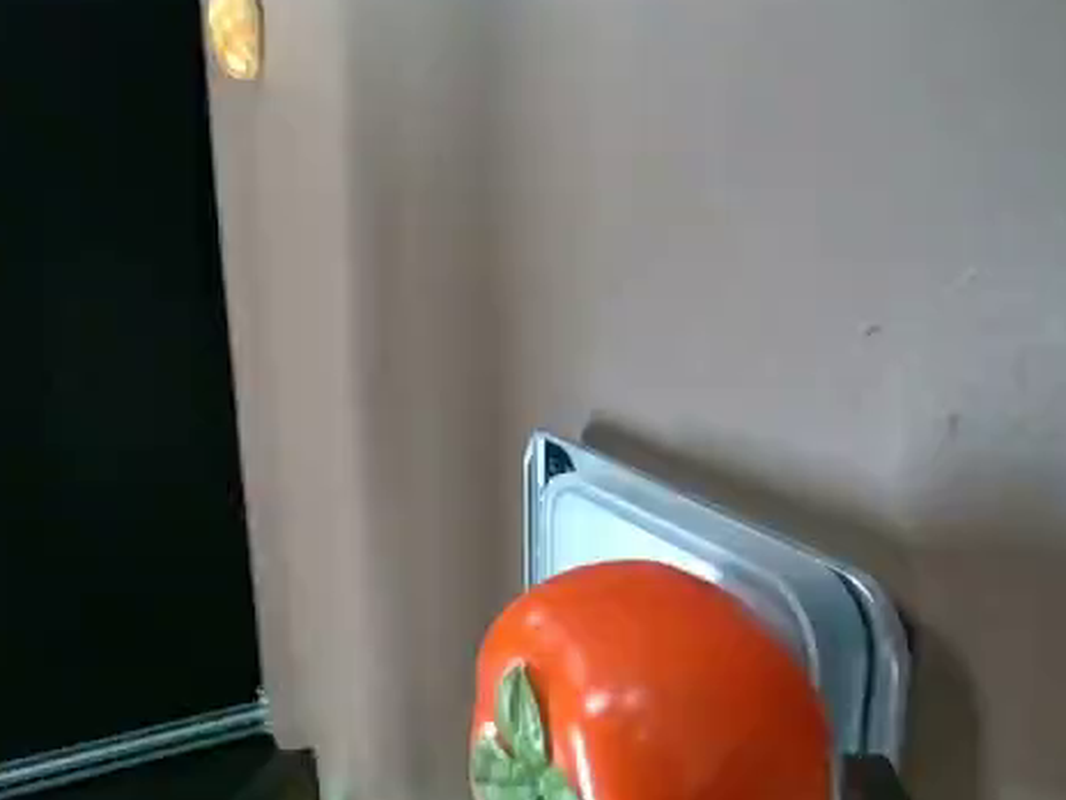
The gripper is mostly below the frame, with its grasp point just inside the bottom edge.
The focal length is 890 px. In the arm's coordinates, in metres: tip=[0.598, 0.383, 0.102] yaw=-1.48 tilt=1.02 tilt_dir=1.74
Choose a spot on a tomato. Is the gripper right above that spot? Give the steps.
Tomato: pixel (649, 743)
Going straight down, the gripper lands at: (683, 730)
Error right in the picture ≈ -0.002 m
Error up in the picture ≈ -0.002 m
Picture right, in the arm's axes = (cos(yaw), sin(yaw)) = (cos(-1.48), sin(-1.48)) = (0.091, -0.996)
Picture up, in the arm's axes = (-sin(yaw), cos(yaw)) = (0.996, 0.091)
Move = error right × picture right + error up × picture up = -0.002 × (0.091, -0.996) + (-0.002) × (0.996, 0.091) = (-0.002, 0.002) m
New position = tip + move = (0.598, 0.383) + (-0.002, 0.002) = (0.596, 0.385) m
Distance to move = √((-0.002)² + 0.002²) = 0.003 m
Lined up (within 0.02 m)? 0.003 < 0.02, so yes
